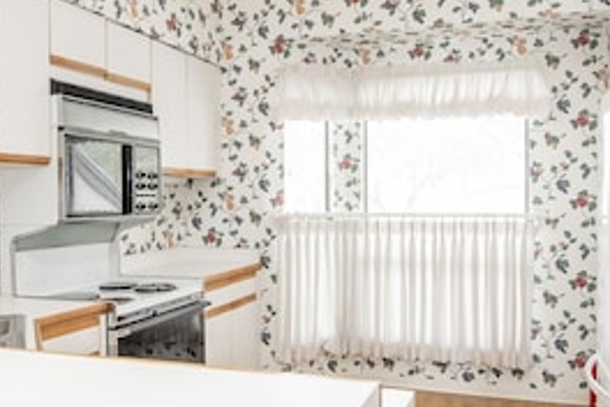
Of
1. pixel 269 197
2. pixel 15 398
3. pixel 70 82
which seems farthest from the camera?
pixel 269 197

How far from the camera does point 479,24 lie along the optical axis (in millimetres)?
3635

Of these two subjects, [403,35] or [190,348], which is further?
[403,35]

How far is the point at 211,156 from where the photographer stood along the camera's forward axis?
4.02 metres

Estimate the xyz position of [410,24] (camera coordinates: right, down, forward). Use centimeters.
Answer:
(63, -107, 374)

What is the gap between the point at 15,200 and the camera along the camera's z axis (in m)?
2.62

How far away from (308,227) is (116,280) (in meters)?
1.38

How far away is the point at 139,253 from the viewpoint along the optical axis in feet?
12.2

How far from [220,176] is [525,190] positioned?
1.96 m

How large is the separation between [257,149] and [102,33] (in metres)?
1.44

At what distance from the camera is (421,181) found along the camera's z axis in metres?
4.07

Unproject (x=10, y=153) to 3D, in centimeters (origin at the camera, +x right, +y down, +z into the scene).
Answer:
(-111, -19, 236)

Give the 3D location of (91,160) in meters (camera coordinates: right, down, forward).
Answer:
(-0.92, -0.18, 2.69)

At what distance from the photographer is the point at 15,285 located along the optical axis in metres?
2.63

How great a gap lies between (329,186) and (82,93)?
6.27 feet

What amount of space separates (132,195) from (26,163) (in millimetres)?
573

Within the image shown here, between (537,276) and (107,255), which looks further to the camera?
(537,276)

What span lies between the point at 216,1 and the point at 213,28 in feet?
0.61

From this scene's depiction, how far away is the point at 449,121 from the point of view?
3986mm

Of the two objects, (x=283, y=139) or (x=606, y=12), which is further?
(x=283, y=139)

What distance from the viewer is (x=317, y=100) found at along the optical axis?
4047mm

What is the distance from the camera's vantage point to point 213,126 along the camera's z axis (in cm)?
406

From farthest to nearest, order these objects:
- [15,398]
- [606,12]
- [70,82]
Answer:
[606,12]
[70,82]
[15,398]
